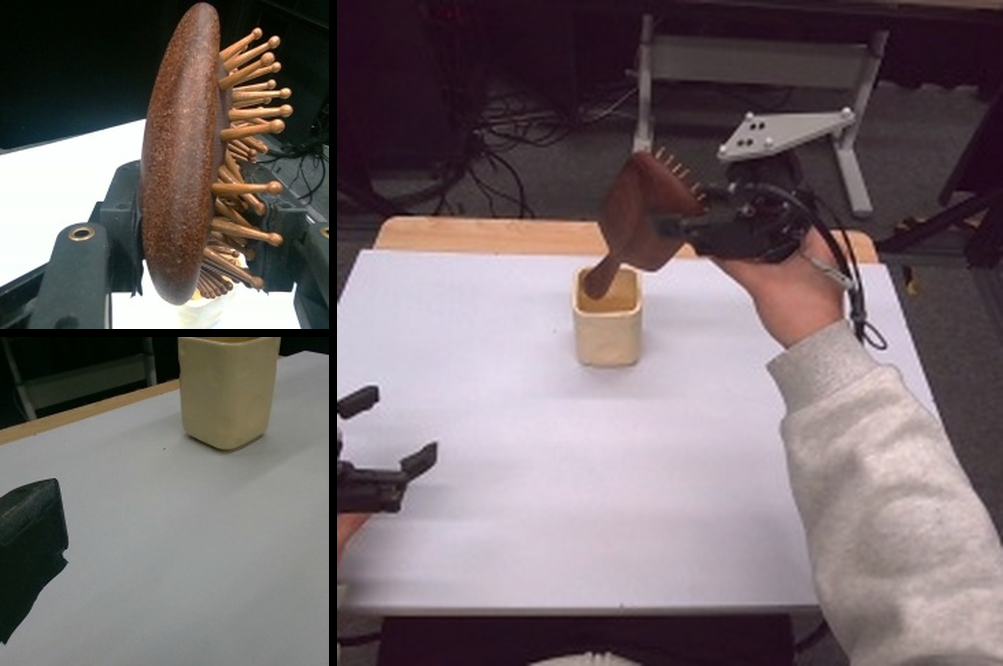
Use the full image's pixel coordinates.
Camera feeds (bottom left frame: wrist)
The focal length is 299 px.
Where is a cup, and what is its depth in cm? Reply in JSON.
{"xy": [228, 389], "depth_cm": 28.3}
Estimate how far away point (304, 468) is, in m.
0.306
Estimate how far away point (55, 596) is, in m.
0.194
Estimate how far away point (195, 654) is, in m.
0.165
